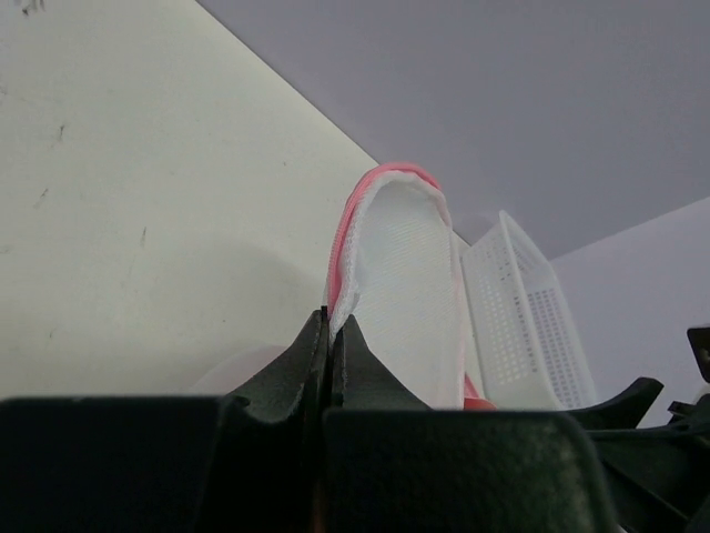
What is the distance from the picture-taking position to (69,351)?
0.803ft

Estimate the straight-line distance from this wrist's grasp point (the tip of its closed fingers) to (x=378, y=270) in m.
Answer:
0.046

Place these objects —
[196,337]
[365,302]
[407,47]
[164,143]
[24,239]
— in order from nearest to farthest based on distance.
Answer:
[365,302]
[24,239]
[196,337]
[164,143]
[407,47]

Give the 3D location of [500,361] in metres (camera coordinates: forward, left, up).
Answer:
(0.638, -0.217, -0.136)

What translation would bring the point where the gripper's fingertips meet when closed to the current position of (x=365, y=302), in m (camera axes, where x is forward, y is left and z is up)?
(0.033, -0.011, 0.004)

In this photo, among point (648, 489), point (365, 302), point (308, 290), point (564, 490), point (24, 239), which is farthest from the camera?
point (308, 290)

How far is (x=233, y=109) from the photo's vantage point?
44.8cm

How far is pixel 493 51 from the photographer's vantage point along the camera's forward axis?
520 mm

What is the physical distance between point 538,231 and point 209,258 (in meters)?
0.669

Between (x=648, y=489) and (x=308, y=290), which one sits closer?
(x=648, y=489)

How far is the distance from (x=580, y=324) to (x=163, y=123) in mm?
789

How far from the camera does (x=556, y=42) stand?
20.17 inches

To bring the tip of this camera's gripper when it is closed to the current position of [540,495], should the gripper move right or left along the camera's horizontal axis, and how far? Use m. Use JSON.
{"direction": "right", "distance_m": 0.019}

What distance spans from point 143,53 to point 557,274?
0.822 m

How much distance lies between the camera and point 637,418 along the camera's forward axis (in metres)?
0.315

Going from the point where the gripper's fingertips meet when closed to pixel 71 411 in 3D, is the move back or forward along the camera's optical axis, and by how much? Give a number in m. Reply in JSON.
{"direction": "back", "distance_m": 0.116}

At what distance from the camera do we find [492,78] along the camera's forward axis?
21.63 inches

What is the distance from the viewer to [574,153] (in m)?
0.660

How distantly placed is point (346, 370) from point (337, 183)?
478 mm

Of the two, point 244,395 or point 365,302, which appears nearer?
point 244,395

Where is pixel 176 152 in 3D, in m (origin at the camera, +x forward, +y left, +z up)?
(0.367, 0.150, 0.099)

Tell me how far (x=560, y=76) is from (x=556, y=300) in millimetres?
448

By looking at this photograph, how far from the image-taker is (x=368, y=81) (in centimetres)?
54.9

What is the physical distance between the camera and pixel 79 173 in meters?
0.292

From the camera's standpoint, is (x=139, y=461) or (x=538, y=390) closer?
(x=139, y=461)

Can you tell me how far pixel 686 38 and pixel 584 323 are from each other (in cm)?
49.2

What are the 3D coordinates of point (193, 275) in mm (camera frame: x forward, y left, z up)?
(331, 122, -5)
